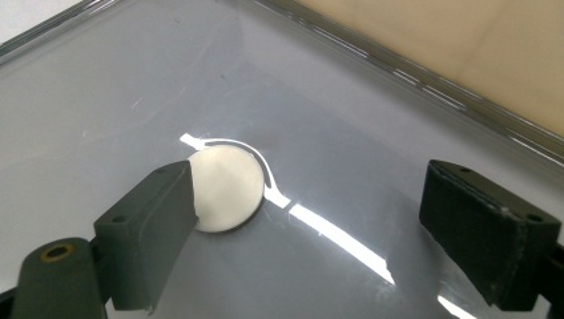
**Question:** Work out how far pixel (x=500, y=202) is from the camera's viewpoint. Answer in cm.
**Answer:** 6.4 cm

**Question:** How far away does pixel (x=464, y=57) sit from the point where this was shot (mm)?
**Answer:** 118 mm

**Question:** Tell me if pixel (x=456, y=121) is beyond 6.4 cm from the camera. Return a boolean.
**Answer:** true

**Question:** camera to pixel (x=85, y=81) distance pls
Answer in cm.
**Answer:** 14.5 cm

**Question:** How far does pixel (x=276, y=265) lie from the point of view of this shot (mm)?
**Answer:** 99 mm

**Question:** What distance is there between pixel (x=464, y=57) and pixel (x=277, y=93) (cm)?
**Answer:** 8.0 cm

